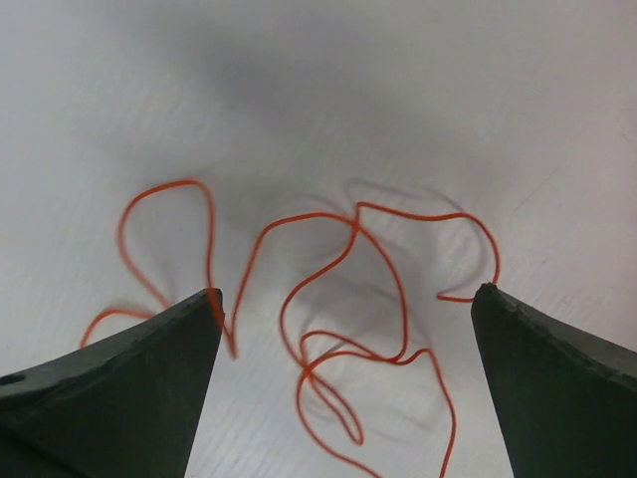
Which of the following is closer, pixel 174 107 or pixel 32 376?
pixel 32 376

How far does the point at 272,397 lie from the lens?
19.8 centimetres

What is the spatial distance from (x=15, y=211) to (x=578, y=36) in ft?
0.77

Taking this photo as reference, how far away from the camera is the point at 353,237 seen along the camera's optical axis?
0.18 m

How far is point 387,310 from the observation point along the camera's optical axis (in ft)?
0.62

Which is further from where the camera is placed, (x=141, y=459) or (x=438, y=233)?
(x=438, y=233)

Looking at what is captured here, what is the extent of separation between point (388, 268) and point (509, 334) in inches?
3.02

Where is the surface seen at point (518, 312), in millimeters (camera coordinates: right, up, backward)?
(53, -19, -109)

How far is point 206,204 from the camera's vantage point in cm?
17.9

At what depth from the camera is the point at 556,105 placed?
0.17 metres

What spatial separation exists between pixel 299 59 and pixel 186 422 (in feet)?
0.43

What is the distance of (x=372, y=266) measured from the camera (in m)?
0.18

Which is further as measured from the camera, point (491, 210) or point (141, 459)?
point (491, 210)

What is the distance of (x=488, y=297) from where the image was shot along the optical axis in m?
0.13

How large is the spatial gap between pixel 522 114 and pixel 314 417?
162 mm

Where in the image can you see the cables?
[404, 304]

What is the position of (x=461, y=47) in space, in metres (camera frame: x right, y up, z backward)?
(0.056, 0.075, -0.164)

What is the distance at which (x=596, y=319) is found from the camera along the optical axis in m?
0.19
